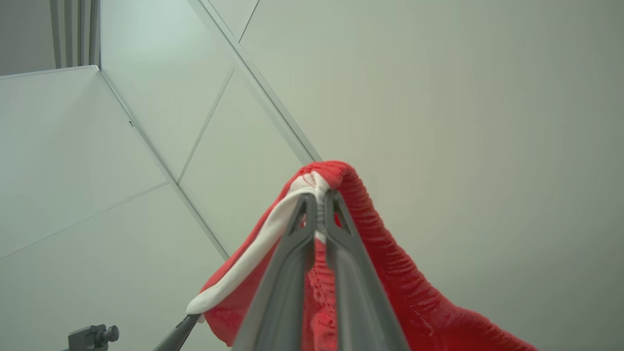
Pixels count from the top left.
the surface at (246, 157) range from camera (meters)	0.819
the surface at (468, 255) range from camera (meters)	0.558
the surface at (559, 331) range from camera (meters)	0.505
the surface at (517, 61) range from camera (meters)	0.383
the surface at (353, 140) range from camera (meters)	0.597
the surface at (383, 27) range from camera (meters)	0.462
